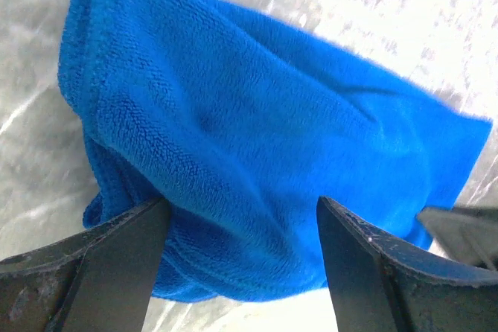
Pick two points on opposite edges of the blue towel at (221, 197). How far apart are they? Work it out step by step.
Actual span ~ 14.8 cm
Endpoints: (177, 300), (295, 30)
Apparent span = sqrt((295 - 177)**2 + (300 - 30)**2) = 295 px
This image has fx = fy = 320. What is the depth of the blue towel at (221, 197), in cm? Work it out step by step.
Distance = focal length * actual span / apparent span = 320 * 14.8 / 295 = 16.1 cm
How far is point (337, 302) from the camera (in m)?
0.114
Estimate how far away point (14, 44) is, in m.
0.107
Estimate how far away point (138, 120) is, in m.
0.121
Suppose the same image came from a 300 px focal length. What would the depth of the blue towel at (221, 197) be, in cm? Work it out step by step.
Distance = focal length * actual span / apparent span = 300 * 14.8 / 295 = 15.1 cm
